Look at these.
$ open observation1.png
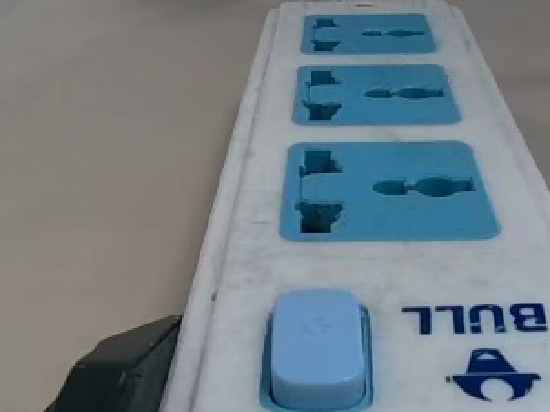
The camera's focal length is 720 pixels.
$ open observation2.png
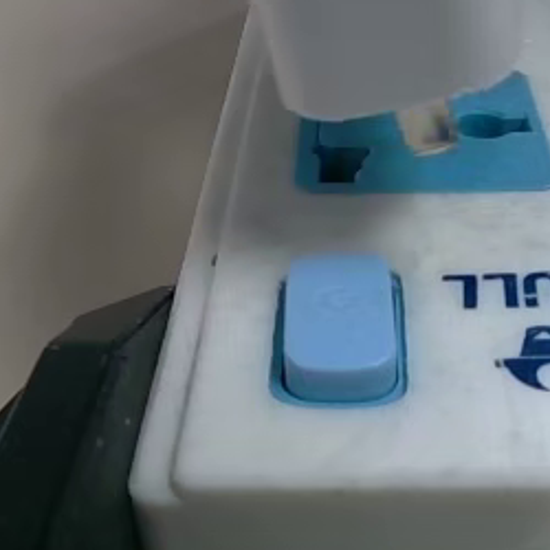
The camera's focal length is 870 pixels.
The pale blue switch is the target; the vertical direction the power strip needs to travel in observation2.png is up.
